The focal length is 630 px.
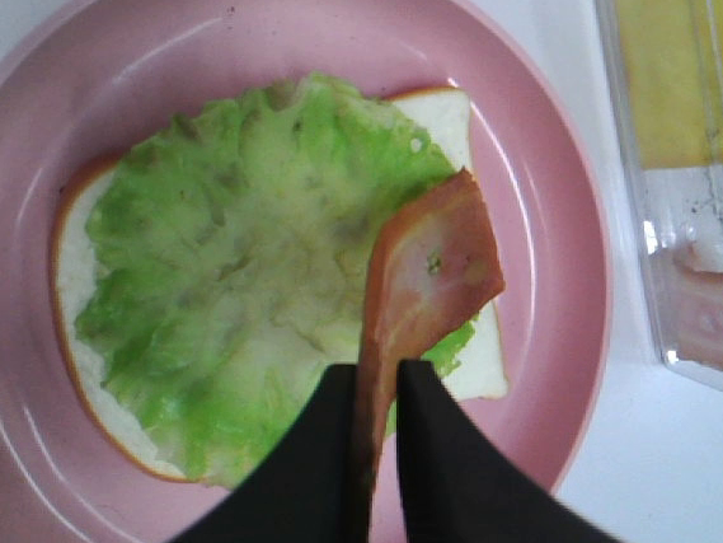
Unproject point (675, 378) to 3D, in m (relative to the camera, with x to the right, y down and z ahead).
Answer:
(0.146, 0.050, 0.294)

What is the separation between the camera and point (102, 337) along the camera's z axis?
0.522ft

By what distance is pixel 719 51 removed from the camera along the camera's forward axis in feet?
0.702

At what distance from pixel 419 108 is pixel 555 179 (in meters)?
0.060

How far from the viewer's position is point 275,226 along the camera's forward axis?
173 millimetres

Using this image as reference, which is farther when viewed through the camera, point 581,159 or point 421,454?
point 581,159

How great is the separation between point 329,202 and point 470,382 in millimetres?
80

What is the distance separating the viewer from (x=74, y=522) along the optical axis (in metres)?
0.177

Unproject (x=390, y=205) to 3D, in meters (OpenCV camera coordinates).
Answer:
(0.009, -0.020, 0.184)

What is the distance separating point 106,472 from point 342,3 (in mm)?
153

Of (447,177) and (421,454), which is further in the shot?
(447,177)

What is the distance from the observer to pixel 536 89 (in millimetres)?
203

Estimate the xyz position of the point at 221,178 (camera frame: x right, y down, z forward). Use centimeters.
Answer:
(-3.7, -2.5, 16.6)

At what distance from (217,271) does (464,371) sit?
9.1 centimetres

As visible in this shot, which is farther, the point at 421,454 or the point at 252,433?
the point at 252,433

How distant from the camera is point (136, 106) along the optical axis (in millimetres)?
176

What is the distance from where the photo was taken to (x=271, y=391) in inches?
7.01

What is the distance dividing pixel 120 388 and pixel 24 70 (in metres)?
0.080

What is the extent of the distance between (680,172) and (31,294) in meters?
0.230

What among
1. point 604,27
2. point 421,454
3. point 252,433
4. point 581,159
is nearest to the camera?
point 421,454

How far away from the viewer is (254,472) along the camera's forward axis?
82mm

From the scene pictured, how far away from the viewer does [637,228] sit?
274mm

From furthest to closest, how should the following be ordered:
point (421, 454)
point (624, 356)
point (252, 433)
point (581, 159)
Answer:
point (624, 356) → point (581, 159) → point (252, 433) → point (421, 454)
